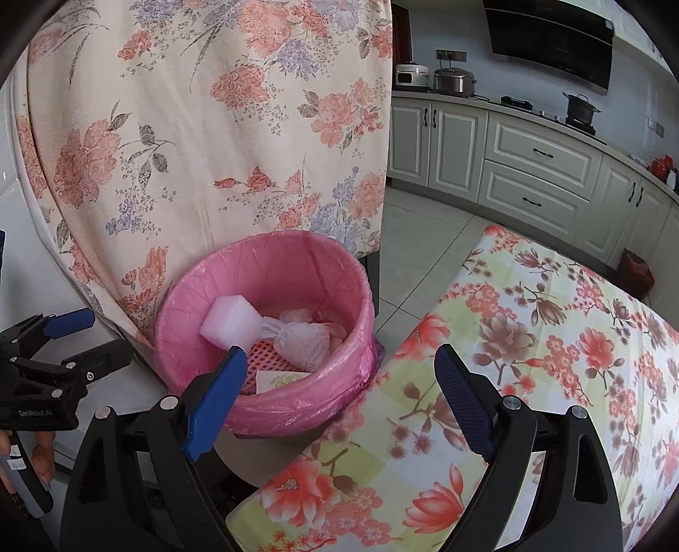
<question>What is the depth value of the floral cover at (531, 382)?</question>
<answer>221 millimeters.</answer>
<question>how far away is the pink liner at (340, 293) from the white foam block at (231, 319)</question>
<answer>143 millimeters.</answer>
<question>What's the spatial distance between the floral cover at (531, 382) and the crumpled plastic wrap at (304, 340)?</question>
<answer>279 millimeters.</answer>
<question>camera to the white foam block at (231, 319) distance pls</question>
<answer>298 millimeters.</answer>
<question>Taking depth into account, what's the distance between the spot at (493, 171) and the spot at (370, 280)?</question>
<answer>1179 millimeters.</answer>
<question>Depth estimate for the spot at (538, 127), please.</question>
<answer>946 millimeters.</answer>
